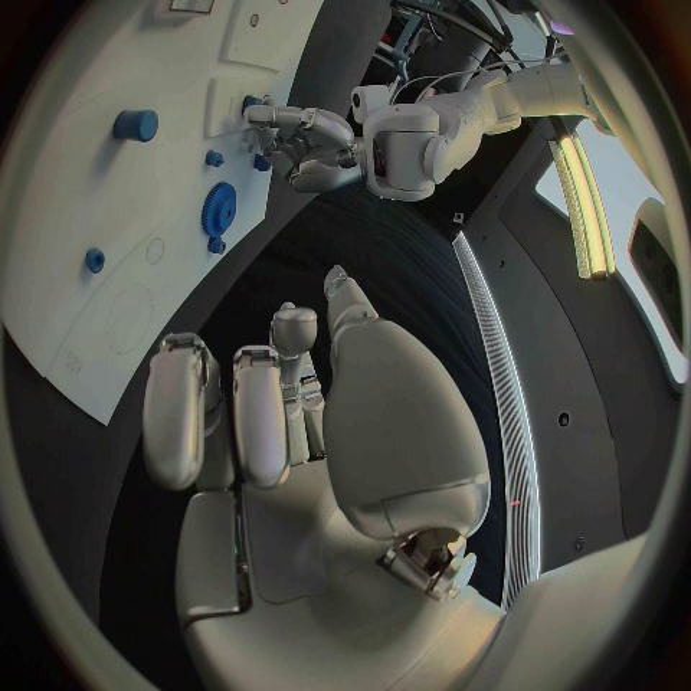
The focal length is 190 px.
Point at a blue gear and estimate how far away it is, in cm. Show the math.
Pixel: (219, 215)
Edges: (218, 184), (218, 236)
Apparent size = 236 − 184 = 52 px
True size ≈ 5.5 cm
Distance = focal length × true size / apparent size = 190 × 5.5 / 52 = 20.1 cm
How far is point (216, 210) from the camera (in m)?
0.191
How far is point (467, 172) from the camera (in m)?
2.002
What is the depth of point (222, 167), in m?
0.174
